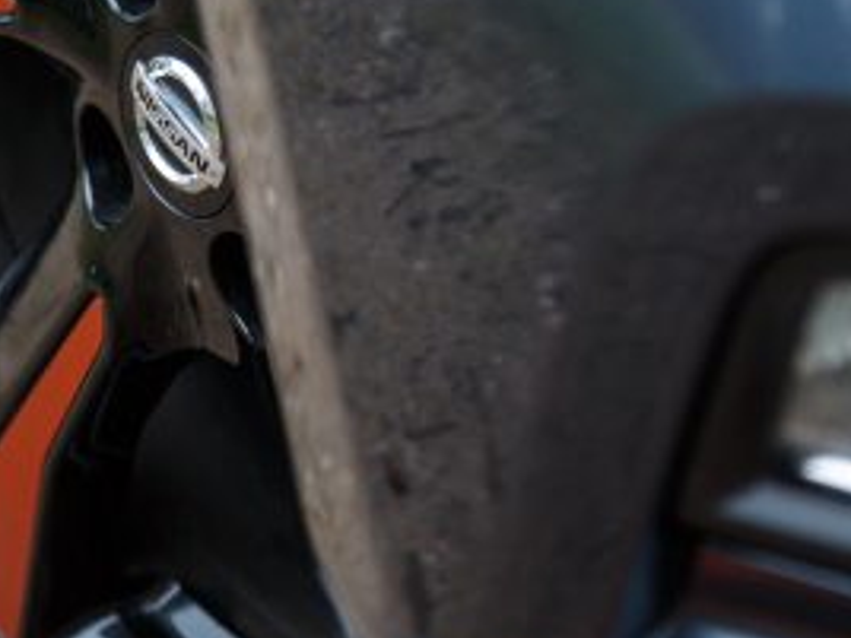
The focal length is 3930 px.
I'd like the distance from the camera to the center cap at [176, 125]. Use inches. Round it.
44 in
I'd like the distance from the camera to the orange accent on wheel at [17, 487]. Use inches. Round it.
49 in
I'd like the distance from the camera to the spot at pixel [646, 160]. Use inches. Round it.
37 in
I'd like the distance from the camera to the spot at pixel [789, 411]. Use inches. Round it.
37 in
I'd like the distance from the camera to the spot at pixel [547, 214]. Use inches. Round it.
37 in
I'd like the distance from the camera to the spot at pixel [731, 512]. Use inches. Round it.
37 in
